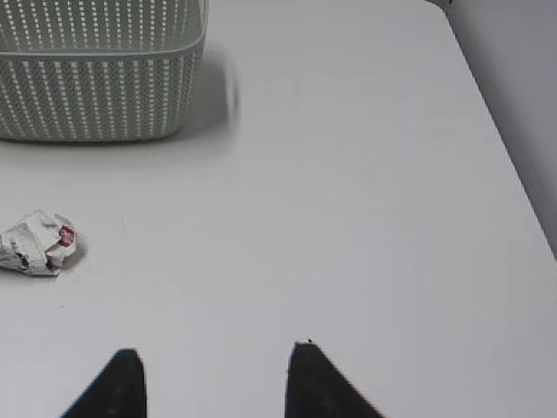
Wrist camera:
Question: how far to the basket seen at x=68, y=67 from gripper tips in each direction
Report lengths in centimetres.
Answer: left by 10.1 centimetres; up by 2.7 centimetres; forward by 35.3 centimetres

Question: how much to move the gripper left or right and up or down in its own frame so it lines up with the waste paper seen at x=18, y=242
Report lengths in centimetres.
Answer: left by 13.1 centimetres; down by 7.9 centimetres

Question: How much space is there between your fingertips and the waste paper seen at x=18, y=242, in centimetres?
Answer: 31.8 centimetres

